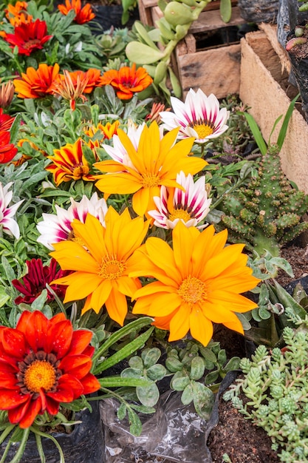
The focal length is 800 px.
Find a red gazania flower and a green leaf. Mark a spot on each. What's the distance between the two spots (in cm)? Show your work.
Red gazania flower: at (39, 281), depth ≈ 58.8 cm
Green leaf: at (123, 351), depth ≈ 56.9 cm
Difference in the image plane ≈ 8.0 cm
Depth difference = 58.8 − 56.9 = 1.9 cm
Distance = √(difference in the image plane² + depth difference²) = √(8.0² + 1.9²) = 8.2 cm
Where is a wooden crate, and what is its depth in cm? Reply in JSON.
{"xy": [208, 68], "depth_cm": 90.3}
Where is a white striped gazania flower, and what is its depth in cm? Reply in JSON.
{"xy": [66, 218], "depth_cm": 61.0}
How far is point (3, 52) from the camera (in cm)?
99.6
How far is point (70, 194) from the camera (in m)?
0.685
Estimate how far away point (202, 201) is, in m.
0.587
